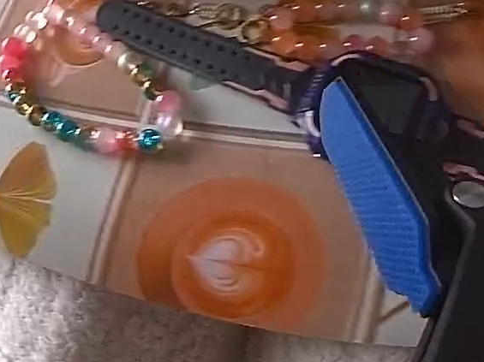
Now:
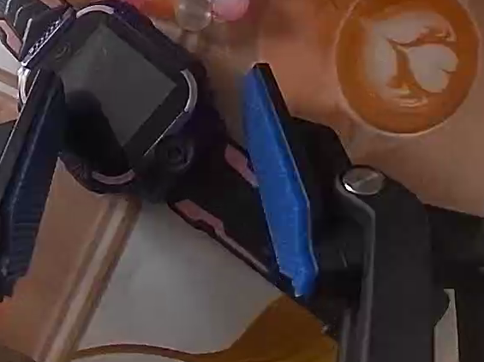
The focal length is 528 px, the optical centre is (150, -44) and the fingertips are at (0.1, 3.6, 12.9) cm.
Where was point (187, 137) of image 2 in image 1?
[440, 116]
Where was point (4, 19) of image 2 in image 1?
[263, 88]
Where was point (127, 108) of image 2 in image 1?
[393, 110]
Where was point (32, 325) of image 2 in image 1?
[340, 307]
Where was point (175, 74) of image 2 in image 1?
[418, 81]
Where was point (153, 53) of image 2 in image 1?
[402, 73]
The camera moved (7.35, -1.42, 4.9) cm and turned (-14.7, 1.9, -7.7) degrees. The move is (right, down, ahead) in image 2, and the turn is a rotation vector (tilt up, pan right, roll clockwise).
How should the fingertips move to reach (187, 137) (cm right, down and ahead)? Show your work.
Match in image 1: (440, 116)
Lens distortion: too large to triangulate
Depth by eye ≈ 11.6 cm
Right of the camera = (x − centre x) × depth ÷ focal length = (187 − 150) × 11.6 ÷ 528 = 0.8 cm
Down from the camera = (y − centre y) × depth ÷ focal length = (137 − (-44)) × 11.6 ÷ 528 = 4.0 cm
From the fingertips = (right, down, depth) − fingertips = (0.8, 4.0, 11.6) − (0.1, 3.6, 12.9) = (0.7, 0.4, -1.3) cm
Would the fingertips close on that exact spot? yes
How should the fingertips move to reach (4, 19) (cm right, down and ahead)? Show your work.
Match in image 1: (263, 88)
Lens distortion: small
Without the rotation = (263, 88) rotated by (14.7, -1.9, 7.7) degrees = (232, -38)
Disparity in x = 232 − 4 = 228 px
Pixels from centre = 232 − 150 = 82 px
Depth = (focal length × move right − pixels from centre × move ahead) ÷ disparity = (528 × 7.35 − 82 × 4.9) ÷ 228 = (3880.8 − 401.8) ÷ 228 = 3479 ÷ 228 = 15.3 cm
Right of the camera ≈ -4.4 cm
Down from the camera ≈ 1.9 cm
From the fingertips = (right, down, depth) − fingertips = (-4.4, 1.9, 15.3) − (0.1, 3.6, 12.9) = (-4.5, -1.7, 2.4) cm
Would the fingertips close on that exact spot? no
